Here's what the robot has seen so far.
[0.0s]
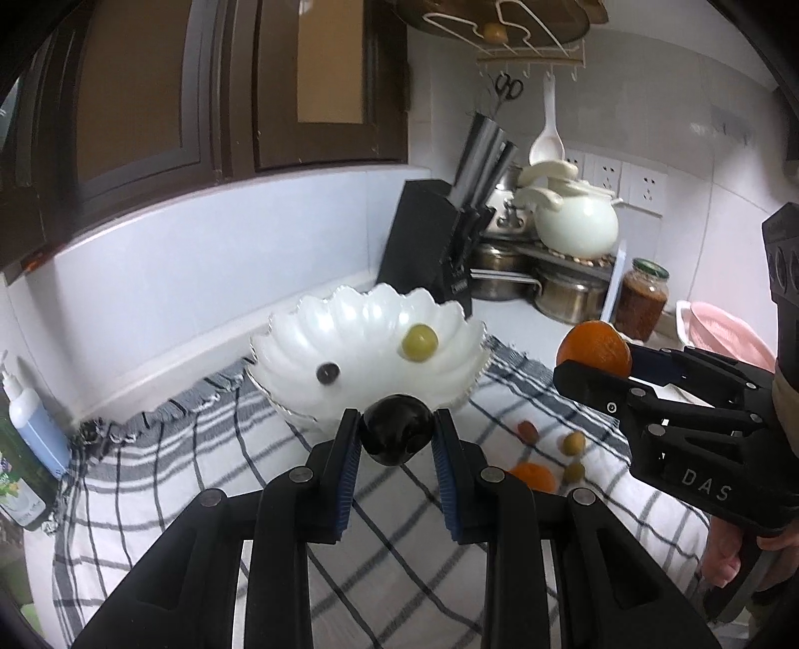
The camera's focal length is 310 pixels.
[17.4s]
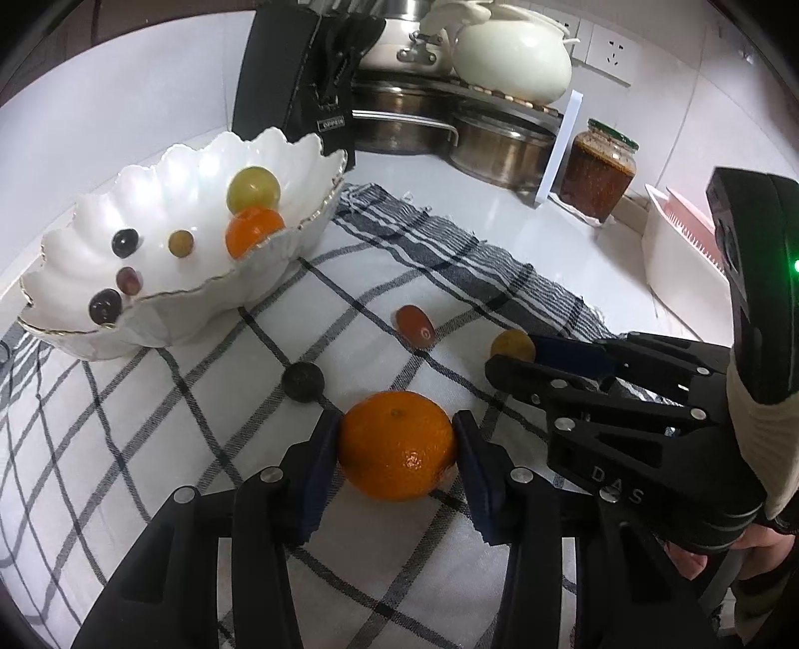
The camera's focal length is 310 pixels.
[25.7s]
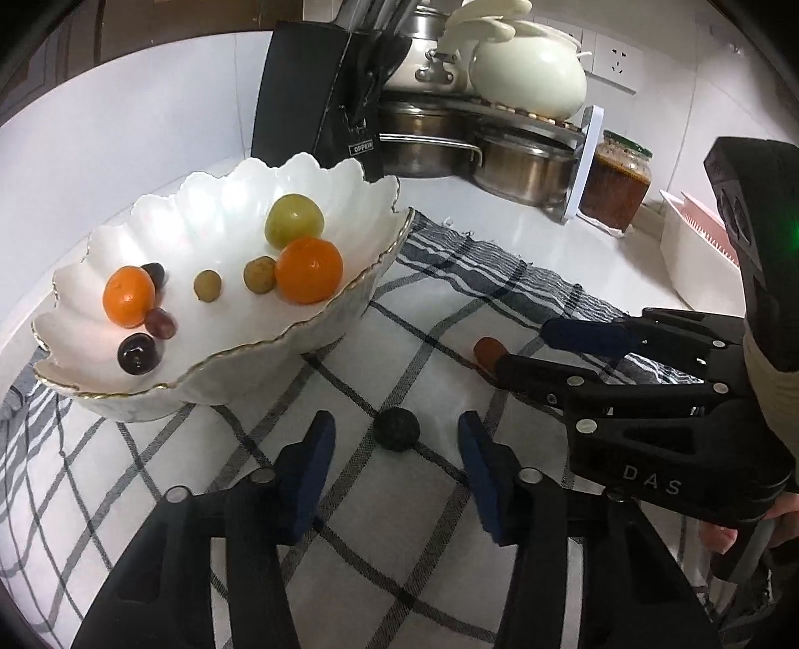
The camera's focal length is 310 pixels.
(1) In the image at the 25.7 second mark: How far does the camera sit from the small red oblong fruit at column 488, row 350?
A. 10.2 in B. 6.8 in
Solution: B. 6.8 in
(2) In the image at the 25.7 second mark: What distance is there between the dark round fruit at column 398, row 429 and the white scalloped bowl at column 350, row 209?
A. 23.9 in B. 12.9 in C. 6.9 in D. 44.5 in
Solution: C. 6.9 in
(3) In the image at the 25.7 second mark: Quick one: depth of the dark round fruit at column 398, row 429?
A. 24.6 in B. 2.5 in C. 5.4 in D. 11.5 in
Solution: C. 5.4 in
